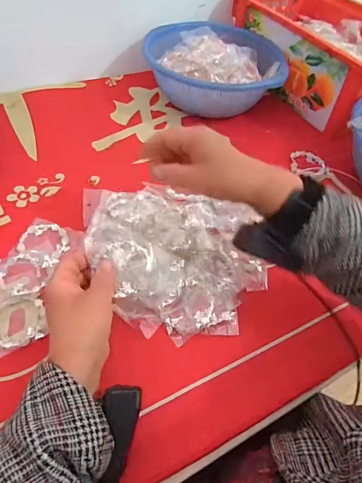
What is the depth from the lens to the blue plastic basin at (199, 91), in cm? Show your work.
Opposite edges: (147, 63), (287, 63)
Actual size parallel to the image plane ≈ 28.1 cm
Size in pixels = 287 - 147 = 140 px
Focal length ≈ 320 px
Distance from the camera = focal length * actual size / size in pixels = 320 * 28.1 / 140 = 64.2 cm
